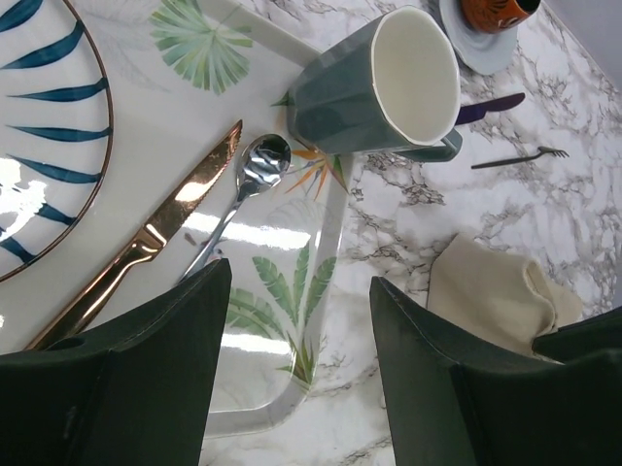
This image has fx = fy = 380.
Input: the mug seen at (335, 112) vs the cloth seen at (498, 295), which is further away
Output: The cloth.
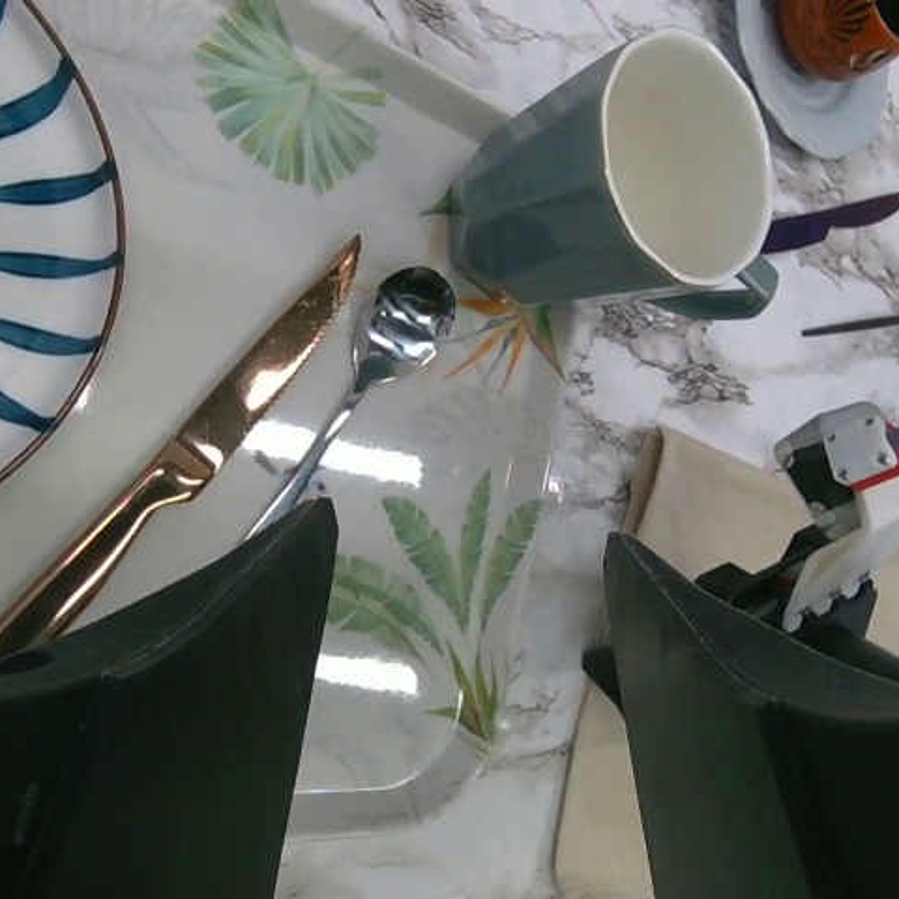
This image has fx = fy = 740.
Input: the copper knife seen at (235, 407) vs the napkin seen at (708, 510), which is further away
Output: The napkin.
